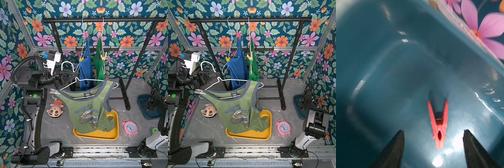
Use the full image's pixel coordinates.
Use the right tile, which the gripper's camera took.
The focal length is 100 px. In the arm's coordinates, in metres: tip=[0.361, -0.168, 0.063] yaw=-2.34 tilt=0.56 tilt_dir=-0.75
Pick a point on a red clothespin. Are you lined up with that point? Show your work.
Red clothespin: pixel (438, 124)
Spot straight below the gripper: (432, 122)
Offset right in the image: about 0.008 m
Offset up in the image: about -0.002 m
Image right, in the arm's axes = (cos(yaw), sin(yaw)) = (cos(-2.34), sin(-2.34)) = (-0.696, -0.718)
Image up, in the arm's axes = (-sin(yaw), cos(yaw)) = (0.718, -0.696)
Move = offset right * image right + offset up * image up = 0.008 * (-0.696, -0.718) + (-0.002) * (0.718, -0.696) = (-0.007, -0.004) m
New position = tip + move = (0.361, -0.168) + (-0.007, -0.004) = (0.354, -0.172) m
Length of the move = sqrt((-0.007)^2 + (-0.004)^2) = 0.008 m
Lined up (within 0.02 m)? 0.008 < 0.02, so yes
